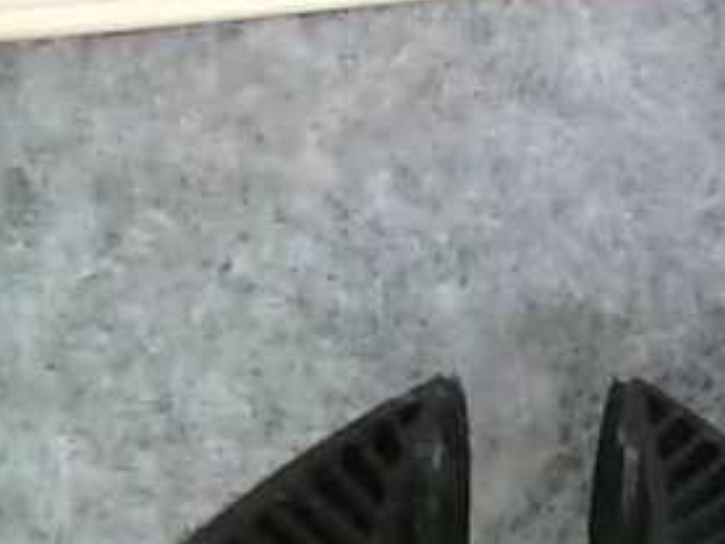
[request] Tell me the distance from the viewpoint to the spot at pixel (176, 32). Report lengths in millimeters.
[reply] roughly 162 millimeters
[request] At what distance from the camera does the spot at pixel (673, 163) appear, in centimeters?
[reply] roughly 16.0 centimeters
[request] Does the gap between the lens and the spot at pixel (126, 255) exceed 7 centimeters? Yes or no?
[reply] yes
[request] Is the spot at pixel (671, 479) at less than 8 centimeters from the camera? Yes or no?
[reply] no
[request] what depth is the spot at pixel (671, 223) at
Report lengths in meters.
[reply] roughly 0.158 meters
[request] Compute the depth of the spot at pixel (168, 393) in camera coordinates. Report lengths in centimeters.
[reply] roughly 15.2 centimeters
